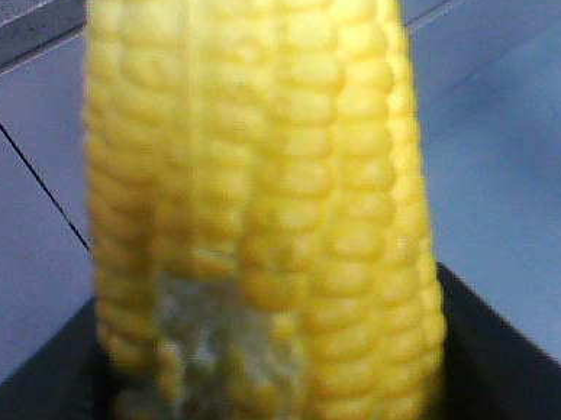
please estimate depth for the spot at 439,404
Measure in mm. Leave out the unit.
99
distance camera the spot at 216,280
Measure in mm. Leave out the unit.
87
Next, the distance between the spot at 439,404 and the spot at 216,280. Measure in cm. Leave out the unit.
3.6
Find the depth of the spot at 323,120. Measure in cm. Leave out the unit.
8.4
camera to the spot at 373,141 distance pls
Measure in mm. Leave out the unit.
88
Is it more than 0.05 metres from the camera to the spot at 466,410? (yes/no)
Yes
